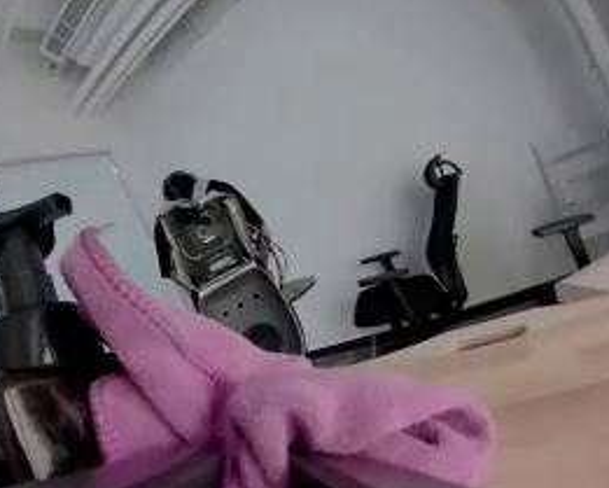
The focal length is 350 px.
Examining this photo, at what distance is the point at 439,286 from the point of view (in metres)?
1.86

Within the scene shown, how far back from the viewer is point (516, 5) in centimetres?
157.1

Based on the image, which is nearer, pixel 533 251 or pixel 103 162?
pixel 533 251

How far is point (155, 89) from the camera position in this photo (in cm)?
259.2

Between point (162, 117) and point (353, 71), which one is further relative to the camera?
point (162, 117)

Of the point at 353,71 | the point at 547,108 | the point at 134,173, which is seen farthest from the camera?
the point at 134,173

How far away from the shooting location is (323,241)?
232.5 centimetres

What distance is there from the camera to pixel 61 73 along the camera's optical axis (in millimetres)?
2412

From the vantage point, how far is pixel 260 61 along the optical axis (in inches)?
87.22

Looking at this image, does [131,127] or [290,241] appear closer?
[290,241]

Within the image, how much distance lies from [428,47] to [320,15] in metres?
0.67

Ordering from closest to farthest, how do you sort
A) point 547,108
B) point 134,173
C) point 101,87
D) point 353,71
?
point 547,108 < point 353,71 < point 101,87 < point 134,173

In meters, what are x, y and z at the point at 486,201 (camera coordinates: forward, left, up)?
(1.897, -1.012, 0.241)

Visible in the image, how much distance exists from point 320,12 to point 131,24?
121.3cm

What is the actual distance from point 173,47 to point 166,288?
191.0cm

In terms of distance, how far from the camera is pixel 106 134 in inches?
103.65

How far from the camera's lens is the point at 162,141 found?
8.734ft

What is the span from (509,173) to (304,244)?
4.281ft

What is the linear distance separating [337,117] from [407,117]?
415 millimetres

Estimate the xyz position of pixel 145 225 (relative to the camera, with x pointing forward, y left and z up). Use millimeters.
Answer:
(2716, 1298, 169)

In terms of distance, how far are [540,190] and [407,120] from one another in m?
0.82

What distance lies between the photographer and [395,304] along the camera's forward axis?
168.1 centimetres

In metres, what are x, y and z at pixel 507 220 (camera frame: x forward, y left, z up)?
(1.873, -1.129, 0.141)
